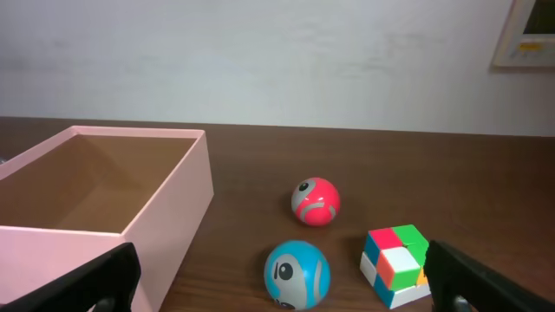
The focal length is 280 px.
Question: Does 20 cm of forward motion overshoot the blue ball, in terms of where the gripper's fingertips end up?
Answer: yes

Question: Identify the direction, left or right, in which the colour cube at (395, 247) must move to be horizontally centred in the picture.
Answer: left

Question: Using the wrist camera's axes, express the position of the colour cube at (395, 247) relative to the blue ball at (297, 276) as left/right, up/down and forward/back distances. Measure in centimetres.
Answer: right 9.3 cm; up 1.5 cm; forward 2.8 cm

